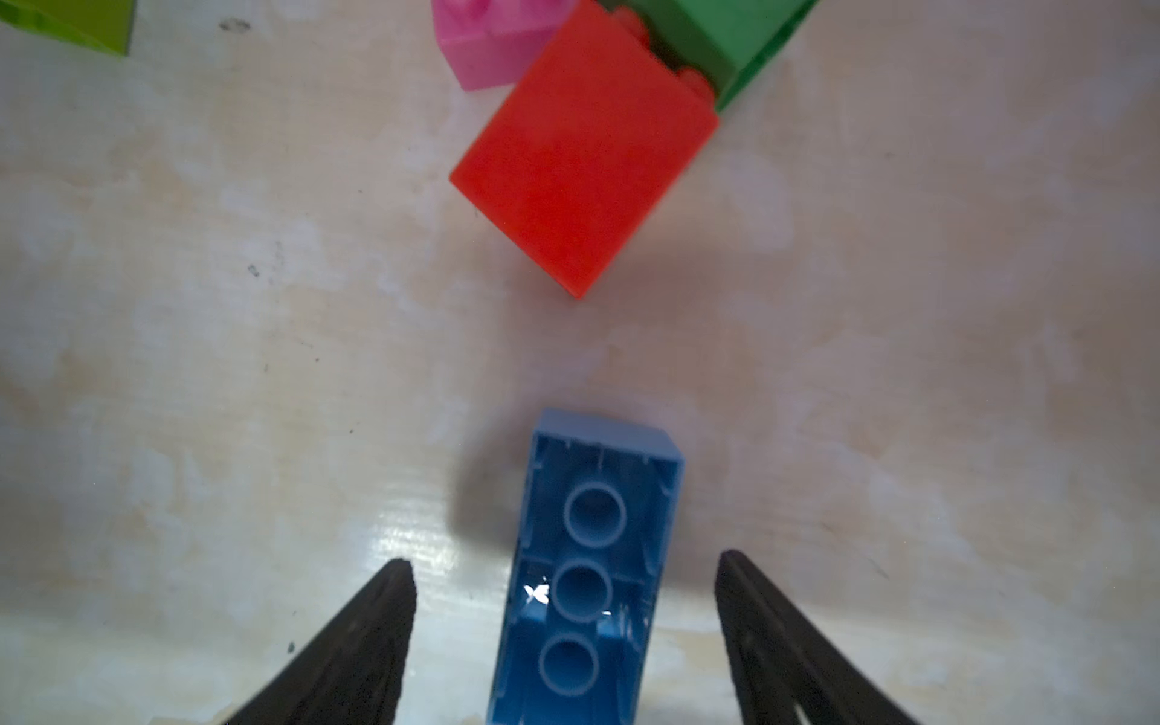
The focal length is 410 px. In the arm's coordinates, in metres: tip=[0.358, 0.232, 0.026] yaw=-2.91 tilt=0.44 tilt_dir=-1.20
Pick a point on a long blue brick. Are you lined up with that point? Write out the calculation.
Long blue brick: at (597, 522)
Going straight down, the gripper lands at: (567, 580)
Error right in the image ~ 0.006 m
Error up in the image ~ 0.014 m
Image right, in the arm's axes = (cos(yaw), sin(yaw)) = (cos(-2.91), sin(-2.91)) = (-0.973, -0.230)
Image up, in the arm's axes = (-sin(yaw), cos(yaw)) = (0.230, -0.973)
Move = error right * image right + error up * image up = 0.006 * (-0.973, -0.230) + 0.014 * (0.230, -0.973) = (-0.003, -0.015) m
Goal = tip + move = (0.358, 0.232) + (-0.003, -0.015) = (0.355, 0.217) m
Distance to move = sqrt((-0.003)**2 + (-0.015)**2) = 0.015 m
Lined up (within 0.02 m)? 0.015 < 0.02, so yes
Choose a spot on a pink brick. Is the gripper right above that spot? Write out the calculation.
Pink brick: at (496, 43)
Going straight down, the gripper lands at: (567, 580)
Error right in the image ~ -0.015 m
Error up in the image ~ 0.110 m
Image right, in the arm's axes = (cos(yaw), sin(yaw)) = (cos(-2.91), sin(-2.91)) = (-0.973, -0.230)
Image up, in the arm's axes = (-sin(yaw), cos(yaw)) = (0.230, -0.973)
Move = error right * image right + error up * image up = -0.015 * (-0.973, -0.230) + 0.110 * (0.230, -0.973) = (0.040, -0.104) m
Goal = tip + move = (0.358, 0.232) + (0.040, -0.104) = (0.398, 0.128) m
Distance to move = sqrt(0.040**2 + (-0.104)**2) = 0.111 m
Lined up (within 0.02 m)? 0.111 >= 0.02, so no
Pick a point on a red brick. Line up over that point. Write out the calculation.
Red brick: at (585, 156)
Going straight down, the gripper lands at: (567, 580)
Error right in the image ~ 0.004 m
Error up in the image ~ 0.083 m
Image right, in the arm's axes = (cos(yaw), sin(yaw)) = (cos(-2.91), sin(-2.91)) = (-0.973, -0.230)
Image up, in the arm's axes = (-sin(yaw), cos(yaw)) = (0.230, -0.973)
Move = error right * image right + error up * image up = 0.004 * (-0.973, -0.230) + 0.083 * (0.230, -0.973) = (0.015, -0.082) m
Goal = tip + move = (0.358, 0.232) + (0.015, -0.082) = (0.373, 0.150) m
Distance to move = sqrt(0.015**2 + (-0.082)**2) = 0.083 m
Lined up already (within 0.02 m)? 0.083 >= 0.02, so no
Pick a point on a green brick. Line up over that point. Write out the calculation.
Green brick: at (728, 37)
Going straight down, the gripper lands at: (567, 580)
Error right in the image ~ 0.029 m
Error up in the image ~ 0.102 m
Image right, in the arm's axes = (cos(yaw), sin(yaw)) = (cos(-2.91), sin(-2.91)) = (-0.973, -0.230)
Image up, in the arm's axes = (-sin(yaw), cos(yaw)) = (0.230, -0.973)
Move = error right * image right + error up * image up = 0.029 * (-0.973, -0.230) + 0.102 * (0.230, -0.973) = (-0.005, -0.106) m
Goal = tip + move = (0.358, 0.232) + (-0.005, -0.106) = (0.353, 0.126) m
Distance to move = sqrt((-0.005)**2 + (-0.106)**2) = 0.106 m
Lined up already (within 0.02 m)? 0.106 >= 0.02, so no
